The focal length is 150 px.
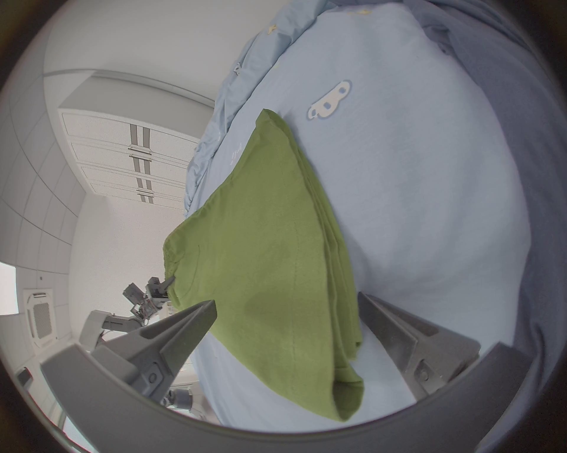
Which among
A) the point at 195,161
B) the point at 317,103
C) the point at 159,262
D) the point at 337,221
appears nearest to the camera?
the point at 337,221

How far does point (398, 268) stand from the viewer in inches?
2.39

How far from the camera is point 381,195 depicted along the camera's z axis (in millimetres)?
73

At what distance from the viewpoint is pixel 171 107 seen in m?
0.923

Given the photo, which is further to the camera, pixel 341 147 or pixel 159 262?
pixel 159 262

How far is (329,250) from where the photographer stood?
0.085 metres

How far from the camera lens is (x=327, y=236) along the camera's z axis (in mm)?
90

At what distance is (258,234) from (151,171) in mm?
1877

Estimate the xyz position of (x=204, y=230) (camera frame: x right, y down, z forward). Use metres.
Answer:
(-0.162, 0.006, 0.299)

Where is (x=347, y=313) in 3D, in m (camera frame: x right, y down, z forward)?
(0.035, 0.046, 0.071)

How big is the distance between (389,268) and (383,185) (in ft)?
0.142

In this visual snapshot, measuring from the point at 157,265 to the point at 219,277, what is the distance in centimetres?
315.2

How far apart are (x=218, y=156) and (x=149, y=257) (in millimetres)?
2862

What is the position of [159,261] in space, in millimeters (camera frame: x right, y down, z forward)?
(-2266, 627, 2325)

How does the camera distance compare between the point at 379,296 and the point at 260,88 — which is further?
the point at 260,88

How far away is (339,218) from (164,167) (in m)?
1.810

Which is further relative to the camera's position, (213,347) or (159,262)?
(159,262)

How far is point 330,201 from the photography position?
0.099 meters

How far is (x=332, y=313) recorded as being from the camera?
0.243 feet

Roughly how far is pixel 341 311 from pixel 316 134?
0.441 ft

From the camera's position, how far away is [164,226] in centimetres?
225.7

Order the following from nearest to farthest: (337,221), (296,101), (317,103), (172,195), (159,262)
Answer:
(337,221) < (317,103) < (296,101) < (172,195) < (159,262)

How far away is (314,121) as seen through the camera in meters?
0.124
